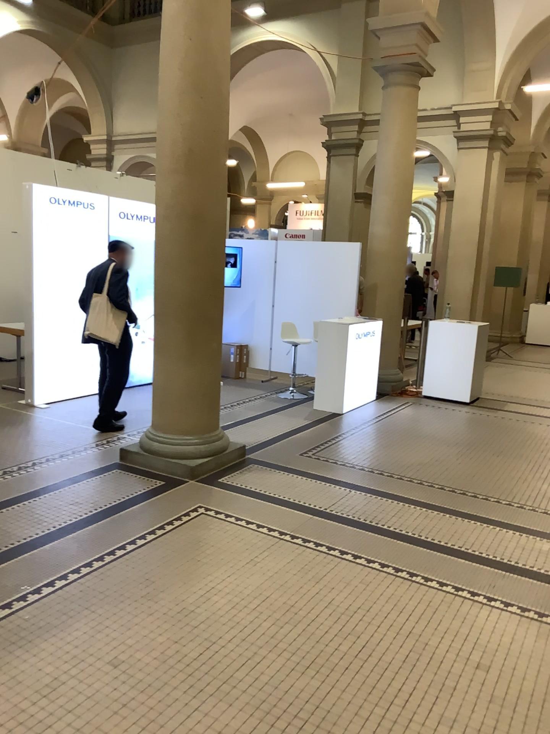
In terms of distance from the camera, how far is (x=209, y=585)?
302 centimetres

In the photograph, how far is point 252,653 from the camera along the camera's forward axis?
251cm

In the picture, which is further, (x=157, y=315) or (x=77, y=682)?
(x=157, y=315)

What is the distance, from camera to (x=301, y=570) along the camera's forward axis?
126 inches

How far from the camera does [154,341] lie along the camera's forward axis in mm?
4535

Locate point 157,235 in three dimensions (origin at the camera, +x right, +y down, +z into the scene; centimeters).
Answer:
(-85, -93, 438)

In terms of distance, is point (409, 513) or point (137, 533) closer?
point (137, 533)

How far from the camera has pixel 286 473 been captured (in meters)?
4.69

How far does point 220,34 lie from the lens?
14.1ft

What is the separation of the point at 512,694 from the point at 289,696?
0.87 metres

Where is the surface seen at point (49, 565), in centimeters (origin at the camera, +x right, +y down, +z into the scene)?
(-116, 102, 312)

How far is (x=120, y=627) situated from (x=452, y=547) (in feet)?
6.39

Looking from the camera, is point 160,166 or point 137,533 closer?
point 137,533

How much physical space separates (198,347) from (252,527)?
4.84 ft

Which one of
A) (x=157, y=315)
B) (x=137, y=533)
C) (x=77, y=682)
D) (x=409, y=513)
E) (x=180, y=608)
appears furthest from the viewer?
(x=157, y=315)

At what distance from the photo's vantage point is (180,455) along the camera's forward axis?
179 inches

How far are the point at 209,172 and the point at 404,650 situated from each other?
10.9 feet

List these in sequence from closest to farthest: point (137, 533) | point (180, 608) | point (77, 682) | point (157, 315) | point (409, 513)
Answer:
1. point (77, 682)
2. point (180, 608)
3. point (137, 533)
4. point (409, 513)
5. point (157, 315)

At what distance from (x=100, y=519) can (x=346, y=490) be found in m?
1.72

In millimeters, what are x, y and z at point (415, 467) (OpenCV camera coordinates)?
(1130, 832, 4965)

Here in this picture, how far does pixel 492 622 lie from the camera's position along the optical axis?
283 centimetres

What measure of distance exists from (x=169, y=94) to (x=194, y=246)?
103 centimetres

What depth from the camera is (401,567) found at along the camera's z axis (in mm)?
3303
